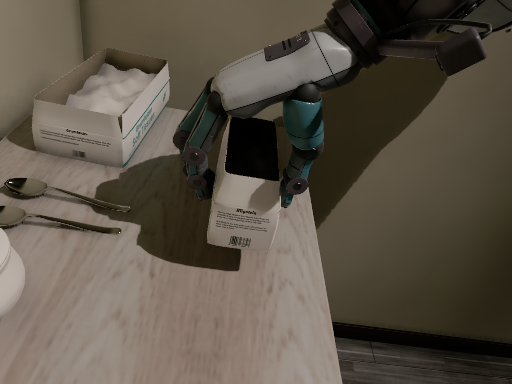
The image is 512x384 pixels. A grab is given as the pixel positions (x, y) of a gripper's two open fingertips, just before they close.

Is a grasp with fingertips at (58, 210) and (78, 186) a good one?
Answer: Yes

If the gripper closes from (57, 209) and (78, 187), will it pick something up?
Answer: Yes

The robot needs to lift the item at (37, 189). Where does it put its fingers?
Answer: [[47, 210], [68, 183]]

